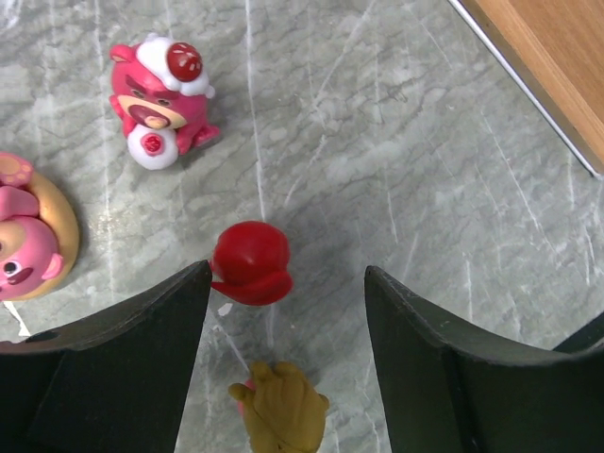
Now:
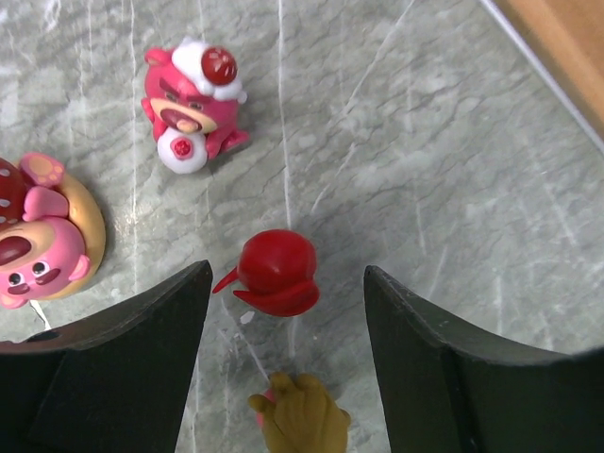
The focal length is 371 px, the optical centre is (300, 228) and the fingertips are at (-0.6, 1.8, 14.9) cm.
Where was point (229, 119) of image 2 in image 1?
[198, 114]
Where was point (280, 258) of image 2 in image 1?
[255, 249]
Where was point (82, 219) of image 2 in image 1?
[53, 218]
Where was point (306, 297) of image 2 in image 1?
[280, 286]
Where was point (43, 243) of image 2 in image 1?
[14, 243]
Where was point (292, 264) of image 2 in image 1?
[266, 255]
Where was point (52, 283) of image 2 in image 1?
[25, 283]
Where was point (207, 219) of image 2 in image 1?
[181, 214]
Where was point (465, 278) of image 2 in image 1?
[436, 263]
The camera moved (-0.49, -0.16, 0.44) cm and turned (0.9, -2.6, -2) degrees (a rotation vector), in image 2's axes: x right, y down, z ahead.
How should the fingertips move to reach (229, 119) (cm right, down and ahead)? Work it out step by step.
In image 1: (198, 114)
Lens distortion: small
Without the rotation = (198, 114) rotated by (-0.9, 2.6, 2) degrees = (220, 118)
Disparity in x = 220 - 229 = -9 px, too small to triangulate
Estimated depth ~ 15.6 cm
Right of the camera = (x - centre x) * depth / focal length = (229 - 300) * 15.6 / 371 = -3.0 cm
Down from the camera = (y - centre y) * depth / focal length = (119 - 228) * 15.6 / 371 = -4.6 cm
Offset = (right, down, depth) - fingertips = (-3.0, -4.6, 15.6) - (-0.6, 1.8, 14.9) = (-2.4, -6.4, 0.7) cm
Between the fingers? no
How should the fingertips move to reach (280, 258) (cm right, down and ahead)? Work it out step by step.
In image 1: (255, 249)
Lens distortion: small
Without the rotation = (255, 249) rotated by (-0.9, 2.6, 2) degrees = (271, 253)
Disparity in x = 271 - 280 = -9 px, too small to triangulate
Estimated depth ~ 14.9 cm
Right of the camera = (x - centre x) * depth / focal length = (280 - 300) * 14.9 / 371 = -0.8 cm
Down from the camera = (y - centre y) * depth / focal length = (258 - 228) * 14.9 / 371 = 1.2 cm
Offset = (right, down, depth) - fingertips = (-0.8, 1.2, 14.9) - (-0.6, 1.8, 14.9) = (-0.2, -0.6, 0.0) cm
Between the fingers? yes
